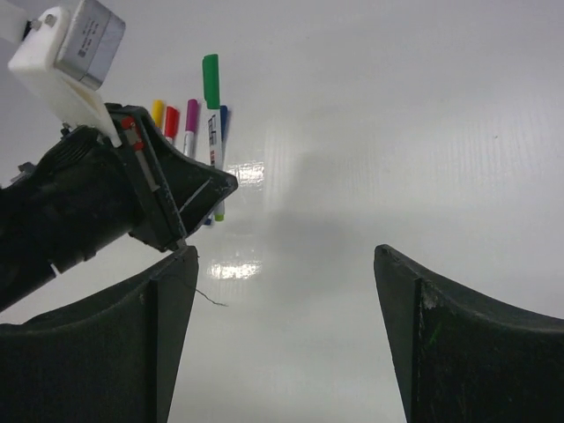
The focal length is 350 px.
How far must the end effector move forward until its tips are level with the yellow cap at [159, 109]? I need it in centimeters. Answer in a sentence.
The remaining forward travel before the fingers are even with the yellow cap at [159, 109] is 30.5 cm.
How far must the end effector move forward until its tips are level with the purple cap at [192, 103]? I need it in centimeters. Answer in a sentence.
The remaining forward travel before the fingers are even with the purple cap at [192, 103] is 29.2 cm.
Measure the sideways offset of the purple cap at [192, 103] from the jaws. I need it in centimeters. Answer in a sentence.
Seen from the wrist camera, the purple cap at [192, 103] is offset from the fingertips by 11.6 cm left.
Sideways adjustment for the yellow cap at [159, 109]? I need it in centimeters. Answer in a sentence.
The arm's lateral step to align the jaws with the yellow cap at [159, 109] is 16.4 cm left.
